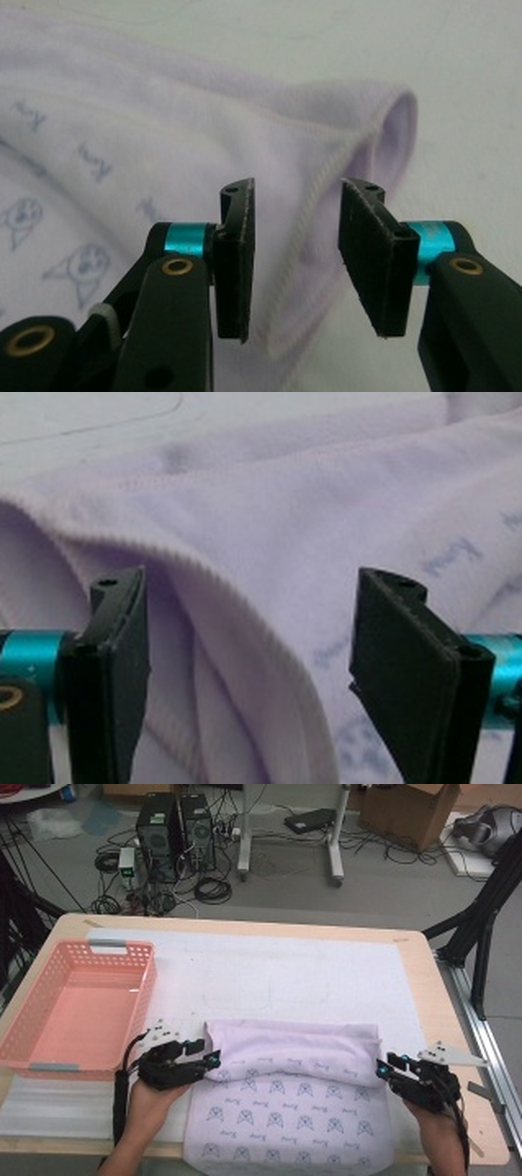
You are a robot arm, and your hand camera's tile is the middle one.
Input: Report the depth value at the cloth at column 363, row 478. Reply in plain English.
Output: Close to 19.5 centimetres.
Input: Could you estimate how far the spot at column 39, row 592 is from the camera? Reply in plain English.
Output: Looks like 13.0 centimetres.
Input: What distance separates the spot at column 131, row 597 from the camera? Reply in plain English.
Output: It's roughly 8.1 centimetres from the lens.
Input: Where along the depth axis is the spot at column 276, row 488, counting from the camera? Reply in plain English.
Output: 17.0 centimetres, roughly.
Input: Which is at a greater distance from the camera, the spot at column 492, row 517 or the spot at column 279, row 713? Reply in plain English.
Output: The farther one is the spot at column 492, row 517.
Input: How far is the spot at column 158, row 711 located from the cloth at column 363, row 478? Reply in plain English.
Output: Just about 12.2 centimetres.
